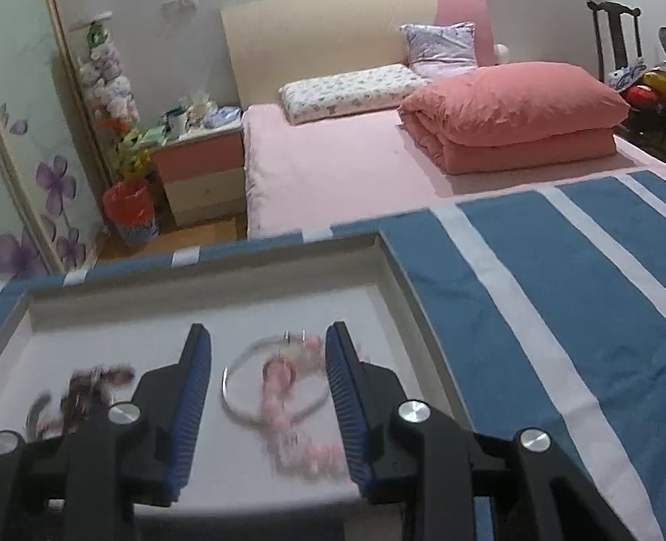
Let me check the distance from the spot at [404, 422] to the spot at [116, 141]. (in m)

Around 2.20 m.

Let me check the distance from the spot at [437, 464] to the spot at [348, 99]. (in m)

Around 1.75 m.

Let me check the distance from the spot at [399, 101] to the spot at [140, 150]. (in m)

Around 1.26 m.

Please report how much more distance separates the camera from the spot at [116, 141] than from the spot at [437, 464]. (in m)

Just about 1.77 m.

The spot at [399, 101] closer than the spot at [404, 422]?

No.

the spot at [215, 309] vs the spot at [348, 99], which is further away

The spot at [348, 99], by depth.

